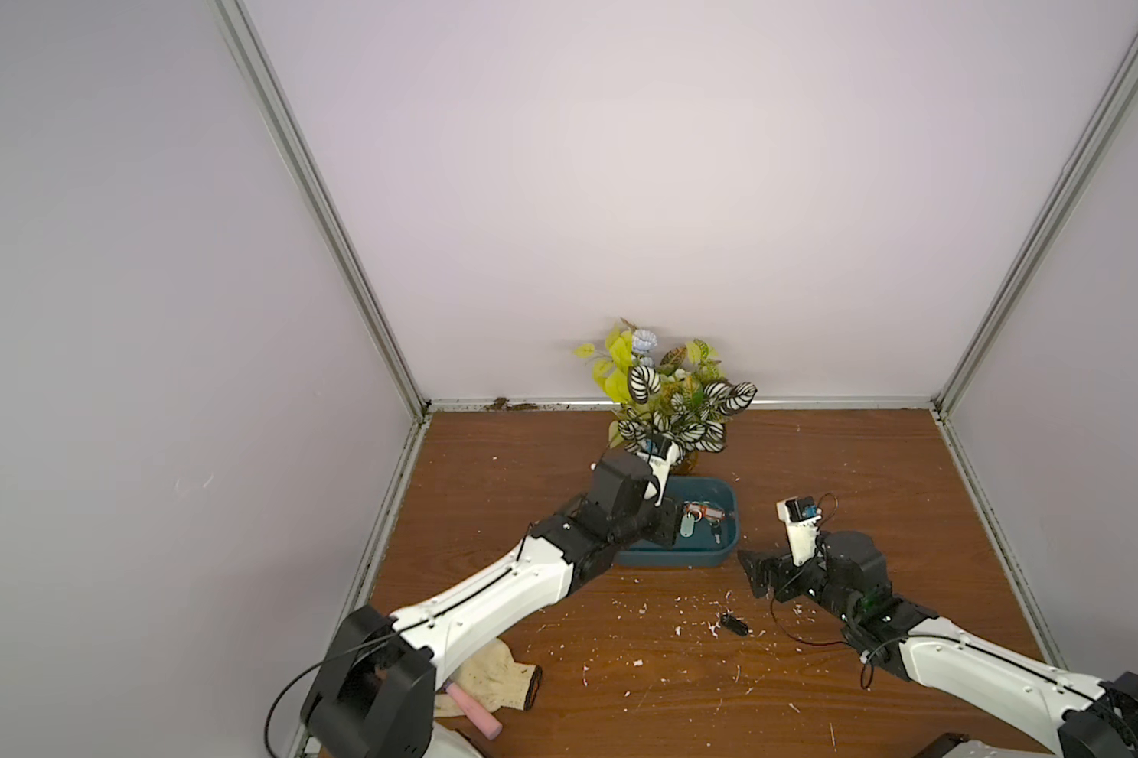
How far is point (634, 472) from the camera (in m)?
0.646
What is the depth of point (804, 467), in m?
1.142
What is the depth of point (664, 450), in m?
0.742
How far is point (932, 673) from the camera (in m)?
0.584
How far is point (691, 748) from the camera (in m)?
0.799
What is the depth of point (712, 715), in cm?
82.9
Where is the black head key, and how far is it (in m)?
(731, 622), 0.909 m
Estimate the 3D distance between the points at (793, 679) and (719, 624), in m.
0.139
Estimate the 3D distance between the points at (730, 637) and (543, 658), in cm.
30.3
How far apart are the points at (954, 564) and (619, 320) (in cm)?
74.8
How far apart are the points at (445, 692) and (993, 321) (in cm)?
116.9
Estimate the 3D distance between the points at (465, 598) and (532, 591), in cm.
6.8
